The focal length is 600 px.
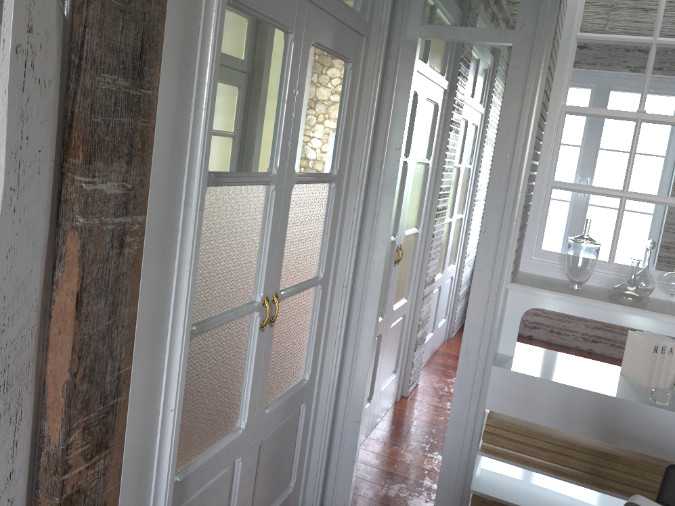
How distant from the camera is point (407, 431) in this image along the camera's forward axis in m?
3.70

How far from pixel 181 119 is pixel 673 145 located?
2072 millimetres

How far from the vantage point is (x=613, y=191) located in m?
2.52

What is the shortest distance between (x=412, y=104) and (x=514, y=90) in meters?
0.94

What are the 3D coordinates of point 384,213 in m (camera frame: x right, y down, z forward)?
(0.20, -0.17, 2.55)

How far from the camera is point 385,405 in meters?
3.84

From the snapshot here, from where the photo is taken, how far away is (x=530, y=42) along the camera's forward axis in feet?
7.38

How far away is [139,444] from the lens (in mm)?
1400

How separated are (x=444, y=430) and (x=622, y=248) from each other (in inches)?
68.7

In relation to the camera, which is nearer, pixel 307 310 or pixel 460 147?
pixel 307 310

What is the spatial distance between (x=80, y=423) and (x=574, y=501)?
2.16m

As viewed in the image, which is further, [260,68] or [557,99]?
[557,99]

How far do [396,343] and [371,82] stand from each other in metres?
1.96

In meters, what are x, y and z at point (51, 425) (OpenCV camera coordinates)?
(-0.55, 0.33, 1.18)

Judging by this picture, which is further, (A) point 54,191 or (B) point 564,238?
(B) point 564,238

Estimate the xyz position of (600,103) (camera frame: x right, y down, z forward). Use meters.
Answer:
(1.12, -0.63, 2.52)

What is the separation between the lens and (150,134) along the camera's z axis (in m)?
1.22

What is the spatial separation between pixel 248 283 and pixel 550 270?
57.1 inches

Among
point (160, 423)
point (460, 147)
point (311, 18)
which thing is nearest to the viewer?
point (160, 423)

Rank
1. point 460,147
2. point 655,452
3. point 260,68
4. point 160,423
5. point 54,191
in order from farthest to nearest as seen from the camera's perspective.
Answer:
point 460,147 → point 655,452 → point 260,68 → point 160,423 → point 54,191

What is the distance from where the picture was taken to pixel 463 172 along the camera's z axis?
192 inches

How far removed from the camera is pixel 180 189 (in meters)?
1.35

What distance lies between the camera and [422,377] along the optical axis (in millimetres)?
4598
